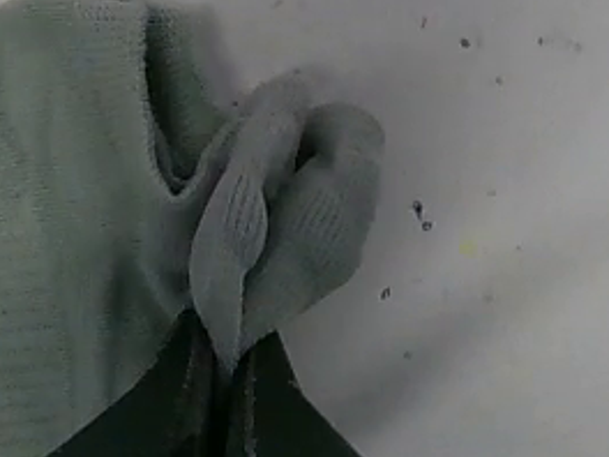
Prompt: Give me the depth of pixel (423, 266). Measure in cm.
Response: About 17.5cm

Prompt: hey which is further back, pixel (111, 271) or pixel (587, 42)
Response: Pixel (587, 42)

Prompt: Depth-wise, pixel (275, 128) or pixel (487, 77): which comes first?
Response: Pixel (275, 128)

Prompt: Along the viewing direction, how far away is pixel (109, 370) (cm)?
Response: About 14.7cm

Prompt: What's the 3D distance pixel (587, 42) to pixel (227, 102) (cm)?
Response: About 7.4cm

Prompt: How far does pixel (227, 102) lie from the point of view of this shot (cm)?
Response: About 15.8cm

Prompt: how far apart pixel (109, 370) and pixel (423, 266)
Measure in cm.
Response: About 6.3cm

